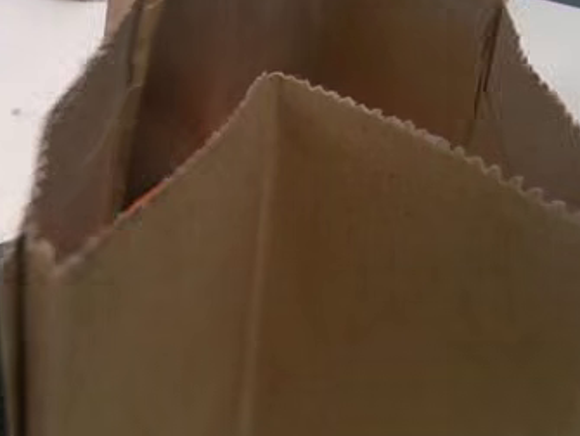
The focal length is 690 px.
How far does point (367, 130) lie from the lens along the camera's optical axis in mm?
78

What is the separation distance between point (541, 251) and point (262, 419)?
0.179 ft

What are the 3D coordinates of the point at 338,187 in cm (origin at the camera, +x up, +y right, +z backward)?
(0.4, 0.5, -8.0)

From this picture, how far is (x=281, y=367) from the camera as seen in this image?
0.321 feet

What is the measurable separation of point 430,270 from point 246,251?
2.4 cm

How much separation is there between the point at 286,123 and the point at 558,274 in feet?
0.116

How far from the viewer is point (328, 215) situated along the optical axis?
0.082 m

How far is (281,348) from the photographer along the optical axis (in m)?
0.097

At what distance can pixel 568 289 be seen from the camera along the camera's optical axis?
0.064 metres

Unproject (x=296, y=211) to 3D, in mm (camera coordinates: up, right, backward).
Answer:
(1, 1, -85)

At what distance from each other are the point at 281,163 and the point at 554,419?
0.134ft

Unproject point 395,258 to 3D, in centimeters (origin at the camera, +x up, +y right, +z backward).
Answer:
(-0.4, 1.2, -7.7)

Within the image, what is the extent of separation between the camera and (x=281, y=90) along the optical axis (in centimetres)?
8.3

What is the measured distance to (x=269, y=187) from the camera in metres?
0.086

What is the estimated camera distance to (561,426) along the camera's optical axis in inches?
2.79

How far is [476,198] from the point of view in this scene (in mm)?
68
